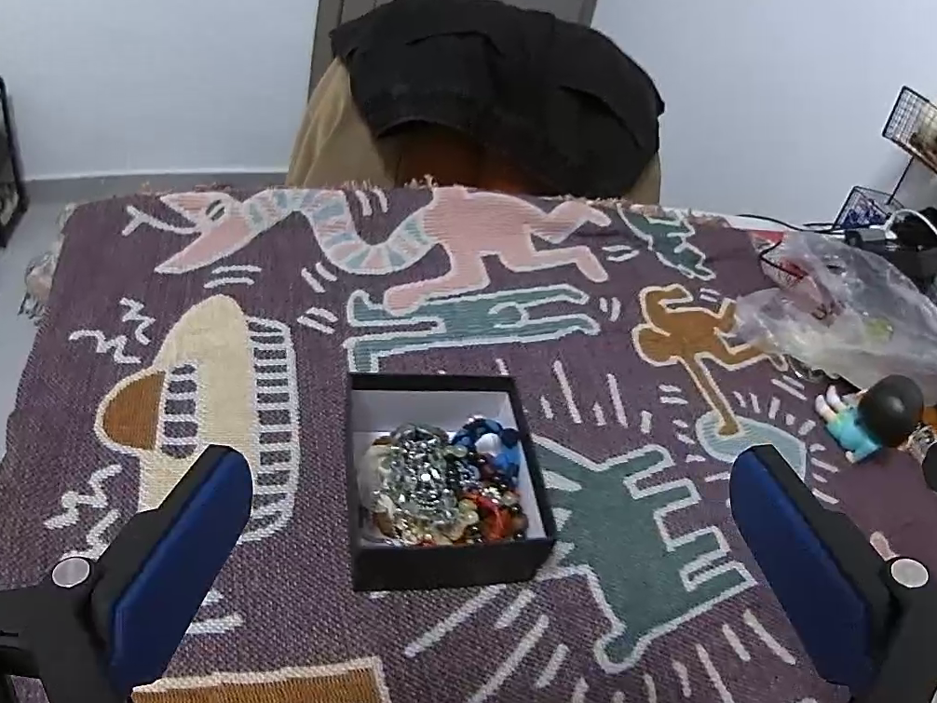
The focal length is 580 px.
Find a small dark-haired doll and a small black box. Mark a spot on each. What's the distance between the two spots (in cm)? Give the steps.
Small dark-haired doll: pixel (870, 416), depth ≈ 40.6 cm
Small black box: pixel (451, 551), depth ≈ 25.6 cm
Difference across the image ≈ 34.8 cm
Depth difference = 40.6 - 25.6 = 15.0 cm
Straight-line distance = √(difference across the image² + depth difference²) = √(34.8² + 15.0²) = 37.9 cm
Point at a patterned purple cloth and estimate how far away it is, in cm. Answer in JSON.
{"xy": [334, 613], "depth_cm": 26.2}
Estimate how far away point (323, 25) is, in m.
1.51
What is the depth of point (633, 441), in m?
0.41
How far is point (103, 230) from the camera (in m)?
0.43
